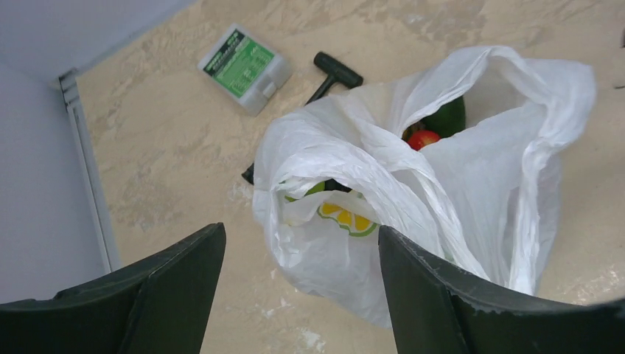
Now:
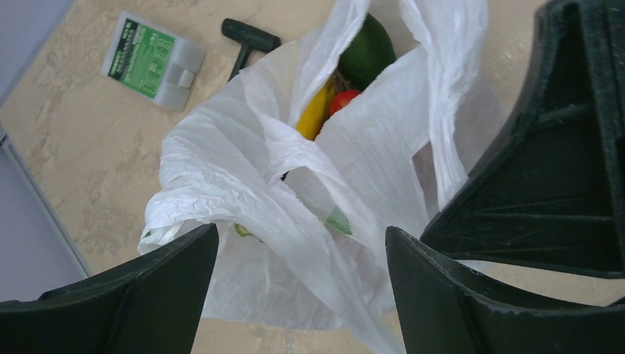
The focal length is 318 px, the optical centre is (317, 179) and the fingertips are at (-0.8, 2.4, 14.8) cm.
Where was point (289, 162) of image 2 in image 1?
[402, 163]
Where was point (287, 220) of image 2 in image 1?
[410, 200]
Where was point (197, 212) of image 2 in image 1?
[342, 172]
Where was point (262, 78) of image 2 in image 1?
[360, 102]
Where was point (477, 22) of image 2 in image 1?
[586, 102]
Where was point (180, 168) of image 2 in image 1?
[320, 140]
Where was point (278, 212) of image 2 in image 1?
[404, 193]
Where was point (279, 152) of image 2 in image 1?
[390, 155]
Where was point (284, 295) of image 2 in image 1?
[357, 277]
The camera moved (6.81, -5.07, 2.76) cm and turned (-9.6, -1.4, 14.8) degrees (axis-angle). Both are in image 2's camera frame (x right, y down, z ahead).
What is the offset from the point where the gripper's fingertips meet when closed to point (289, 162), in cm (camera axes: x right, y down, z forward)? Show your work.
Same point in image 1: (402, 163)
Lens distortion: small
With the camera's turn undone = (402, 163) rotated by (9.6, 1.4, -14.8) degrees = (399, 86)
Disparity in x = 399 - 289 = 110 px
Pixels from centre = 399 - 317 = 82 px
Depth = (focal length * move right - pixels from centre * move ahead) / disparity = (318 * 6.81 - 82 * 2.76) / 110 = (2165.58 - 226.32) / 110 = 1939.26 / 110 = 17.6 cm
Right of the camera = (x - centre x) * depth / focal length = (289 - 317) * 17.6 / 318 = -1.5 cm
Down from the camera = (y - centre y) * depth / focal length = (162 - 179) * 17.6 / 318 = -0.9 cm
From the fingertips = (right, down, depth) - fingertips = (-1.5, -0.9, 17.6) - (-0.8, 2.4, 14.8) = (-0.7, -3.3, 2.8) cm
Between the fingers? no
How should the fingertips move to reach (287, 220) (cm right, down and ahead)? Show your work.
Same point in image 1: (410, 200)
Lens distortion: small
With the camera's turn undone = (410, 200) rotated by (9.6, 1.4, -14.8) degrees = (415, 121)
Disparity in x = 415 - 287 = 128 px
Pixels from centre = 415 - 317 = 98 px
Depth = (focal length * move right - pixels from centre * move ahead) / disparity = (318 * 6.81 - 98 * 2.76) / 128 = (2165.58 - 270.48) / 128 = 1895.1 / 128 = 14.8 cm
Right of the camera = (x - centre x) * depth / focal length = (287 - 317) * 14.8 / 318 = -1.4 cm
Down from the camera = (y - centre y) * depth / focal length = (220 - 179) * 14.8 / 318 = 1.9 cm
From the fingertips = (right, down, depth) - fingertips = (-1.4, 1.9, 14.8) - (-0.8, 2.4, 14.8) = (-0.6, -0.5, 0.0) cm
Between the fingers? yes
